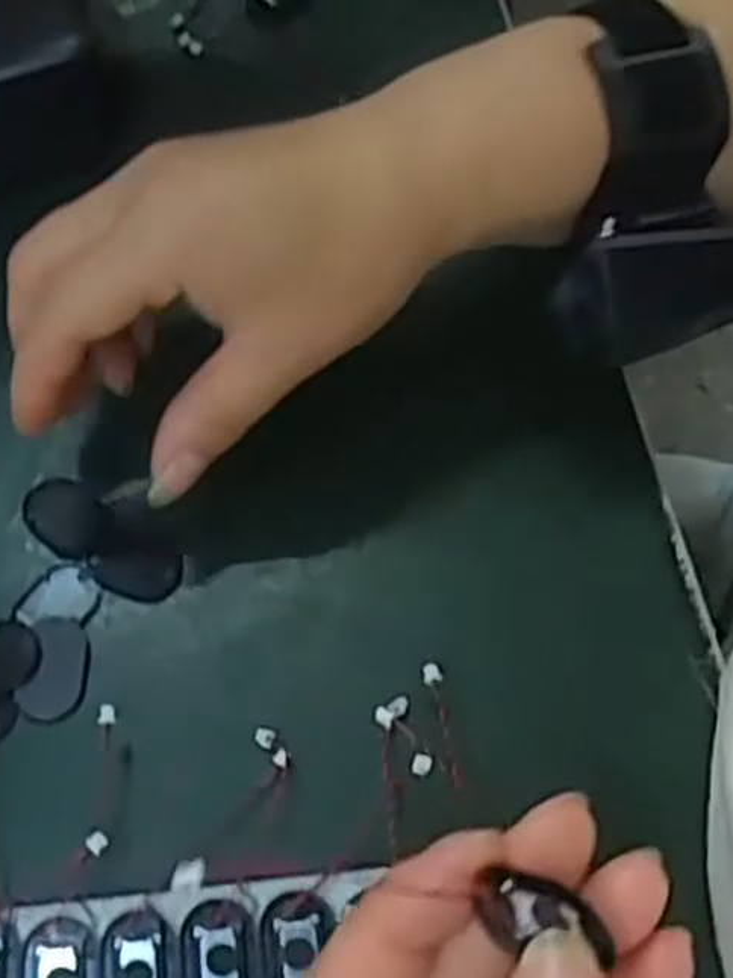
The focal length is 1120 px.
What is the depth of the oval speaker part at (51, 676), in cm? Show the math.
Opposite edges: (70, 618), (42, 723)
Real span ~ 3.0 cm
Span in pixels = sqrt((70 - 42)**2 + (723 - 618)**2) = 109 px
Depth = focal length * real span / span in pixels = 1120 * 3.0 / 109 = 30.8 cm
